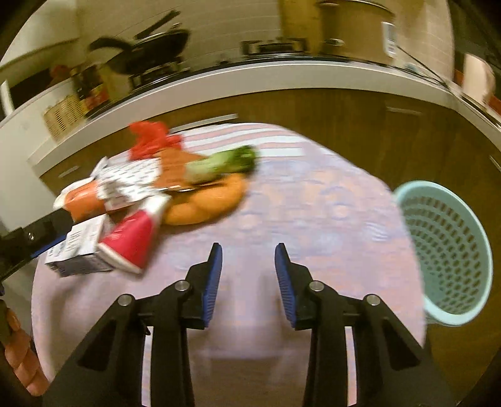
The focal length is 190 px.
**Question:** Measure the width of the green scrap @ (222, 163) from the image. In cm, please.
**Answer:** 2.8

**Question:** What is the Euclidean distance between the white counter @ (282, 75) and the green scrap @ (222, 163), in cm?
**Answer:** 23.8

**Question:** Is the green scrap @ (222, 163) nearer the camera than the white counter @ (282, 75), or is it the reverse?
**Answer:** green scrap

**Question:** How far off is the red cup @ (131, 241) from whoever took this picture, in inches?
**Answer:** 5.8

